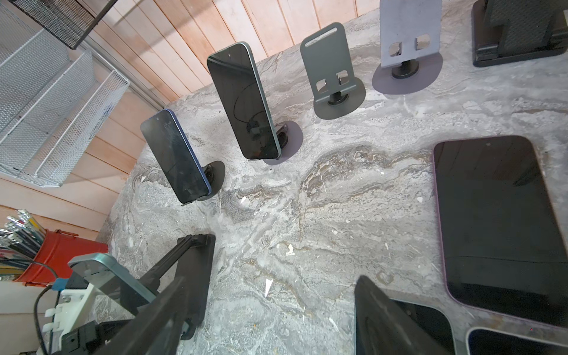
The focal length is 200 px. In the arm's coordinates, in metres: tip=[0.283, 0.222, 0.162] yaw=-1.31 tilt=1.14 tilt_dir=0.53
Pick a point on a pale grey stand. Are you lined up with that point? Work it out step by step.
Pale grey stand: at (405, 37)
Where the gripper would land if it went straight down: (347, 306)
Offset right in the image ≈ 0.137 m
Offset up in the image ≈ 0.252 m
Image right, in the arm's axes = (cos(yaw), sin(yaw)) = (cos(-1.31), sin(-1.31)) = (0.258, -0.966)
Image up, in the arm's axes = (-sin(yaw), cos(yaw)) = (0.966, 0.258)
Move = offset right × image right + offset up × image up = 0.137 × (0.258, -0.966) + 0.252 × (0.966, 0.258) = (0.279, -0.067) m
Target = tip + move = (0.283, 0.222) + (0.279, -0.067) = (0.562, 0.155) m
Distance to move = √(0.279² + (-0.067)²) = 0.287 m
Lined up (within 0.02 m)? 0.287 ≥ 0.02, so no
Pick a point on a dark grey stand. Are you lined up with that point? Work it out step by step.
Dark grey stand: at (332, 71)
Where the gripper would land if it went straight down: (347, 306)
Offset right in the image ≈ 0.048 m (measured parallel to the ground, though from here the point appears left of the landing spot)
Offset up in the image ≈ 0.255 m
Image right, in the arm's axes = (cos(yaw), sin(yaw)) = (cos(-1.31), sin(-1.31)) = (0.258, -0.966)
Image up, in the arm's axes = (-sin(yaw), cos(yaw)) = (0.966, 0.258)
Move = offset right × image right + offset up × image up = 0.048 × (0.258, -0.966) + 0.255 × (0.966, 0.258) = (0.259, 0.019) m
Target = tip + move = (0.283, 0.222) + (0.259, 0.019) = (0.542, 0.241) m
Distance to move = √(0.259² + 0.019²) = 0.260 m
Lined up (within 0.02 m)? 0.260 ≥ 0.02, so no
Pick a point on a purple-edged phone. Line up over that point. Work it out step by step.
Purple-edged phone: at (497, 221)
Where the gripper would land if it went straight down: (347, 306)
Offset right in the image ≈ 0.140 m
Offset up in the image ≈ 0.056 m
Image right, in the arm's axes = (cos(yaw), sin(yaw)) = (cos(-1.31), sin(-1.31)) = (0.258, -0.966)
Image up, in the arm's axes = (-sin(yaw), cos(yaw)) = (0.966, 0.258)
Move = offset right × image right + offset up × image up = 0.140 × (0.258, -0.966) + 0.056 × (0.966, 0.258) = (0.090, -0.121) m
Target = tip + move = (0.283, 0.222) + (0.090, -0.121) = (0.373, 0.101) m
Distance to move = √(0.090² + (-0.121)²) = 0.151 m
Already lined up (within 0.02 m)? 0.151 ≥ 0.02, so no
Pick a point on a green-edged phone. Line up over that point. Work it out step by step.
Green-edged phone: at (243, 101)
Where the gripper would land if it went straight down: (347, 306)
Offset right in the image ≈ -0.068 m
Offset up in the image ≈ 0.218 m
Image right, in the arm's axes = (cos(yaw), sin(yaw)) = (cos(-1.31), sin(-1.31)) = (0.258, -0.966)
Image up, in the arm's axes = (-sin(yaw), cos(yaw)) = (0.966, 0.258)
Move = offset right × image right + offset up × image up = -0.068 × (0.258, -0.966) + 0.218 × (0.966, 0.258) = (0.193, 0.122) m
Target = tip + move = (0.283, 0.222) + (0.193, 0.122) = (0.476, 0.344) m
Distance to move = √(0.193² + 0.122²) = 0.228 m
Already lined up (within 0.02 m)? 0.228 ≥ 0.02, so no
